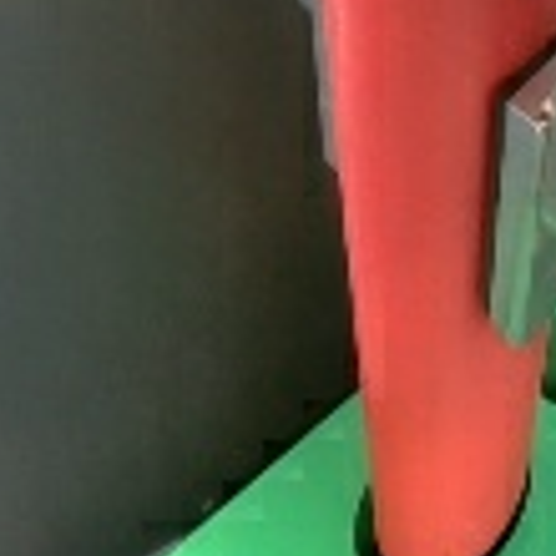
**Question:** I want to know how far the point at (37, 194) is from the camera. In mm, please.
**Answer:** 221 mm

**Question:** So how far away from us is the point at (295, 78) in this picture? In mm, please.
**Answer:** 235 mm

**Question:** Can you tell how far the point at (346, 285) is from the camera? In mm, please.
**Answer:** 266 mm

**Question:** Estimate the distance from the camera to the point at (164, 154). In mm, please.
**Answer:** 229 mm

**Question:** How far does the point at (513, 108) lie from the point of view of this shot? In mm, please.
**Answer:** 112 mm

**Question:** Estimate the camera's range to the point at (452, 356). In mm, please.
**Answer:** 146 mm

